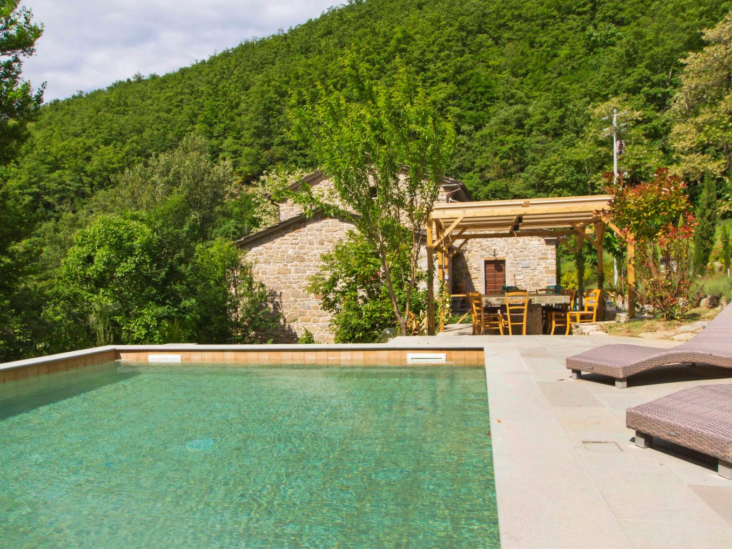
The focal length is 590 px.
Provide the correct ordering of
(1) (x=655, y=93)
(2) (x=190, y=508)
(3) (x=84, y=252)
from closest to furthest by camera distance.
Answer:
(2) (x=190, y=508) < (3) (x=84, y=252) < (1) (x=655, y=93)

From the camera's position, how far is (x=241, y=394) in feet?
21.8

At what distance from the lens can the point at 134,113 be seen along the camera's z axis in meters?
42.4

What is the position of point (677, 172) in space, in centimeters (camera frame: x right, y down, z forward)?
(1420, -466, 2811)

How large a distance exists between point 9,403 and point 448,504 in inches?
209

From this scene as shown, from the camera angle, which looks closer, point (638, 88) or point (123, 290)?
point (123, 290)

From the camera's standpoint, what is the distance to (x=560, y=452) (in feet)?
11.4

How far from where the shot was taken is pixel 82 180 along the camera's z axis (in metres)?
39.6

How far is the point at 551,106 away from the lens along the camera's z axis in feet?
122

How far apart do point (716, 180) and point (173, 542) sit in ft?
104

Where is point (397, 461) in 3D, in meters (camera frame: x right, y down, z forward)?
(0.22, 1.32, 4.16)

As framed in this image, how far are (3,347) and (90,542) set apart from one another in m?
8.28

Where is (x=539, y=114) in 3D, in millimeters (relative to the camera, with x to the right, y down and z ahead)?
(10408, -9648, 36768)

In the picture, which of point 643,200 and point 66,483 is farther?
point 643,200

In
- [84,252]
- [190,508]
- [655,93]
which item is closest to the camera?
[190,508]

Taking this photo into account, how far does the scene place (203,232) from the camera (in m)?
27.4

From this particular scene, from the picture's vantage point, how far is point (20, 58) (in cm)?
1073

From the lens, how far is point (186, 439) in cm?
486

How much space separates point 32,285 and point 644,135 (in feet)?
102

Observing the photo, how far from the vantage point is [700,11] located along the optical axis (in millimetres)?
33351

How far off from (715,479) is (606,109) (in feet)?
109

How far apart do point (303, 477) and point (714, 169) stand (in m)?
28.6

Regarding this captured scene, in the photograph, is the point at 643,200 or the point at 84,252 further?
the point at 84,252
